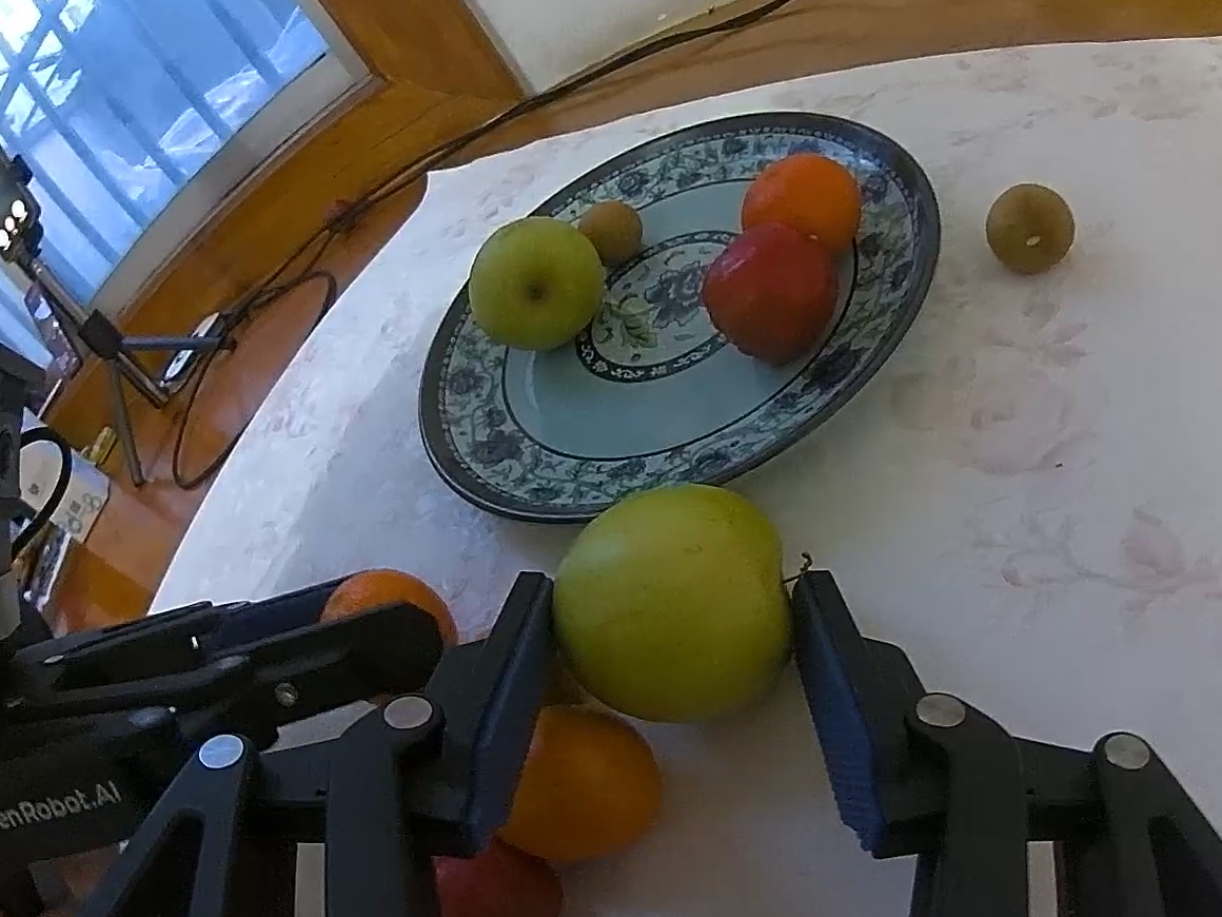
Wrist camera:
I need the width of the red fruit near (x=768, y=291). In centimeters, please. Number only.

3.3

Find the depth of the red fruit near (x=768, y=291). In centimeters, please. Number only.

15.1

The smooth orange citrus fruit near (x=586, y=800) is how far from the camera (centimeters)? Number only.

9.8

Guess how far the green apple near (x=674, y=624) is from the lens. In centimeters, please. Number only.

10.0

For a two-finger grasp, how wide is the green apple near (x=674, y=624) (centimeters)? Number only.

4.0

